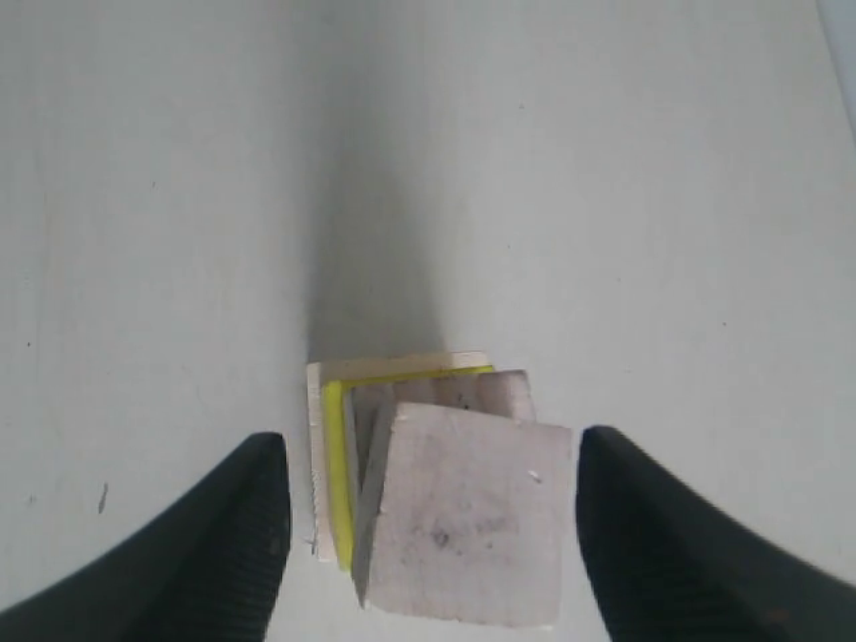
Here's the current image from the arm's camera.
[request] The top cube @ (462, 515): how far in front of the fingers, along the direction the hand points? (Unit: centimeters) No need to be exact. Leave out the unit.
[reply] 1
